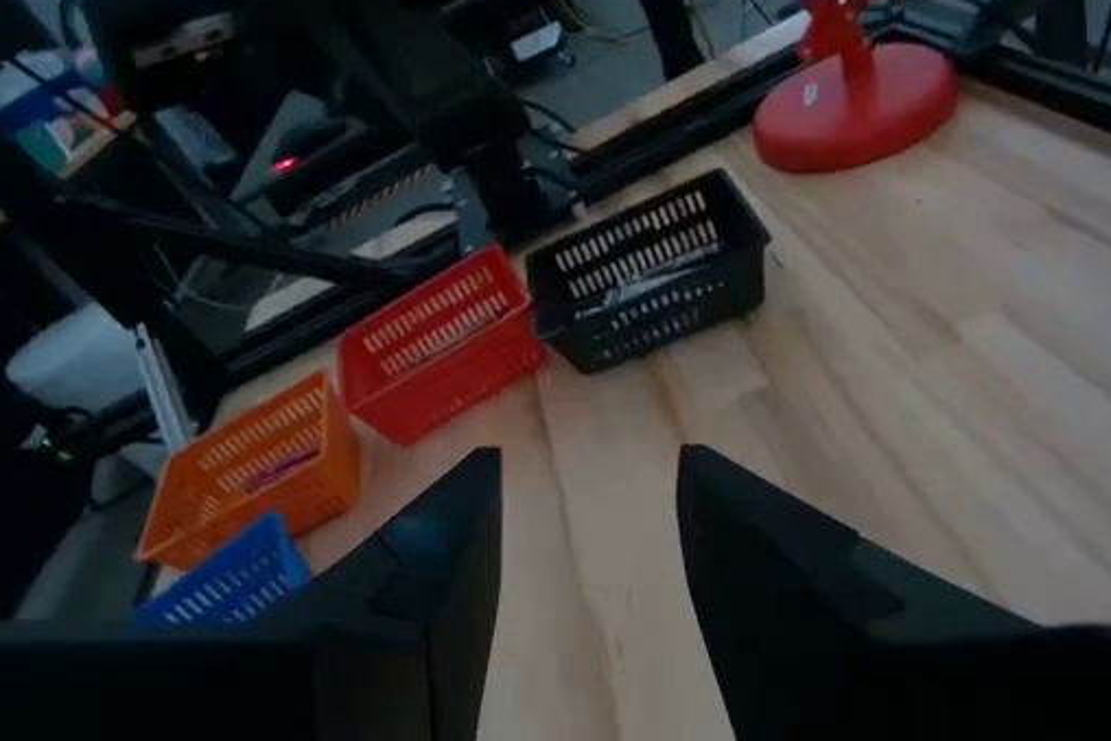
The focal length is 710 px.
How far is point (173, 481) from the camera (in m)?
0.534
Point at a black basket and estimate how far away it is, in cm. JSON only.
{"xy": [663, 293], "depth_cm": 43.0}
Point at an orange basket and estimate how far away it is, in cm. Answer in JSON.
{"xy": [305, 488], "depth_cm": 46.8}
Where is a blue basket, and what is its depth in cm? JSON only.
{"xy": [250, 575], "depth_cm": 44.1}
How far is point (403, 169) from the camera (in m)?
1.053
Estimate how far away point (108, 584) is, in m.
1.953
